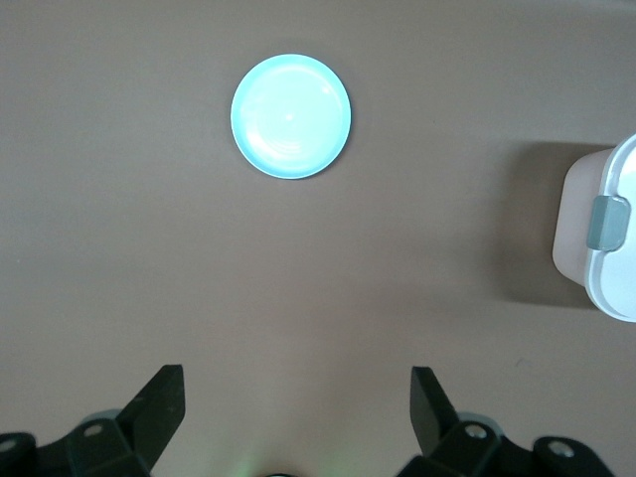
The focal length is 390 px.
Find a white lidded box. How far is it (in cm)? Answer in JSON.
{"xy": [606, 239], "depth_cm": 45.3}
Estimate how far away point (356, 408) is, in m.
0.68
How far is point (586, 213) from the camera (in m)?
0.50
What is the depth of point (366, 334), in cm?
65.3
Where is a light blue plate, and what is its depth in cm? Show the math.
Pixel: (289, 116)
Opposite edges: (290, 54), (290, 179)
Span in the image = 179 - 54 = 125 px
Real span ≈ 18.7 cm
Depth = focal length · real span / span in the image = 390 · 18.7 / 125 = 58.3 cm
